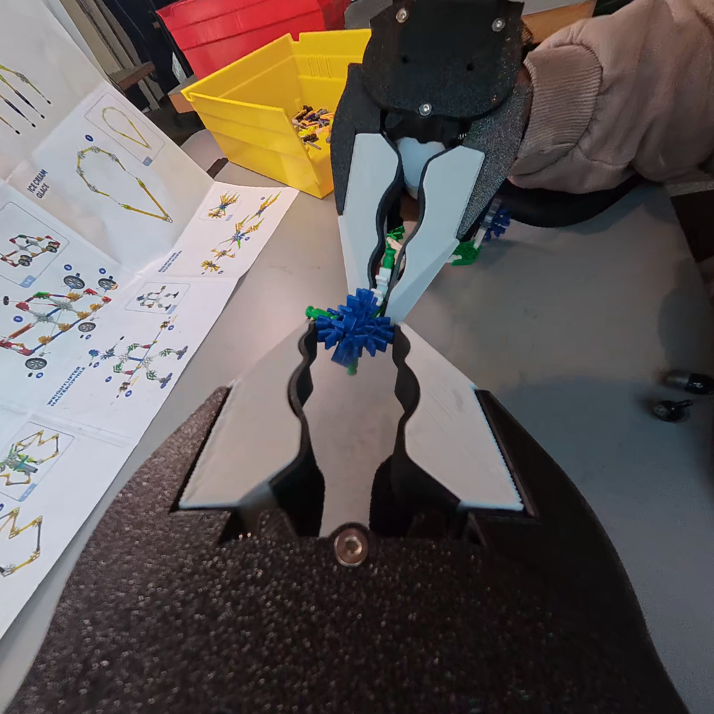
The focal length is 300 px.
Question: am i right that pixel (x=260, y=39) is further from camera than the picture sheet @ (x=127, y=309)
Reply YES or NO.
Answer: YES

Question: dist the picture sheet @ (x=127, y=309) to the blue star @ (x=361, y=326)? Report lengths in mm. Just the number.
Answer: 342

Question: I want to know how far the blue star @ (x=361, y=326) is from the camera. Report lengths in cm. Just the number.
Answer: 14.2

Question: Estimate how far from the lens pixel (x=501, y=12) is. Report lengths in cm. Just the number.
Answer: 13.2

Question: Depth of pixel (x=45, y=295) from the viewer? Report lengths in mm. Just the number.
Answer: 320

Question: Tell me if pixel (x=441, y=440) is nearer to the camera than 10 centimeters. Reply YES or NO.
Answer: YES

